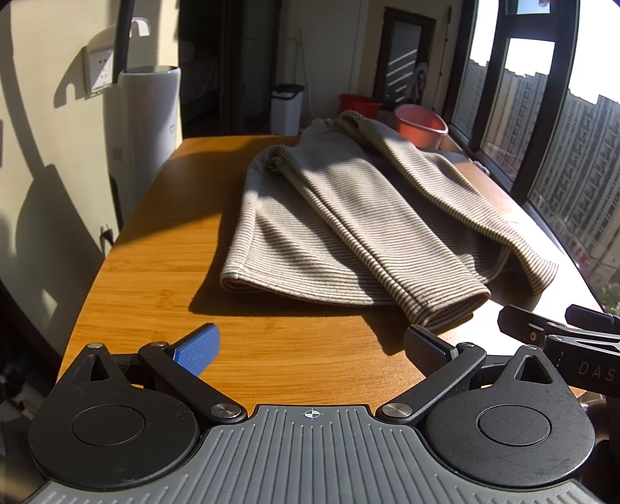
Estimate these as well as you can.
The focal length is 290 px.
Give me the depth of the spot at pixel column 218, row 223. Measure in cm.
Its depth is about 28.8 centimeters.
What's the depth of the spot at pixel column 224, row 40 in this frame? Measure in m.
1.204 meters or so.
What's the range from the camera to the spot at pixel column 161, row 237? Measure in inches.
That's 10.3 inches.
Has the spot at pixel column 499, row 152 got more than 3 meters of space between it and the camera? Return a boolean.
false
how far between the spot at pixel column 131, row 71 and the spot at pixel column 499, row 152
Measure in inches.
Somewhere around 70.9 inches.
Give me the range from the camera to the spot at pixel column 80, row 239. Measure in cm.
Roughly 49.4 centimeters from the viewpoint.
